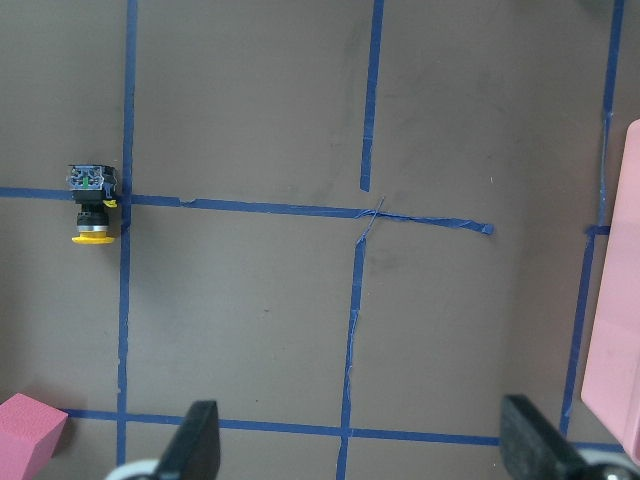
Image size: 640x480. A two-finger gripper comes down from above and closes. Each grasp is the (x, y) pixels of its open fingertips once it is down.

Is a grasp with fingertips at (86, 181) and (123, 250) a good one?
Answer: No

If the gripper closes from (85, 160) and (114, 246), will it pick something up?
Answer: Yes

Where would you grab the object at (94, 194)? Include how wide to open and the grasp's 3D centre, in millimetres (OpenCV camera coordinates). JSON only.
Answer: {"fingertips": [[76, 205], [132, 202]], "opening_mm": 58, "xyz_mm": [-219, -38, 468]}

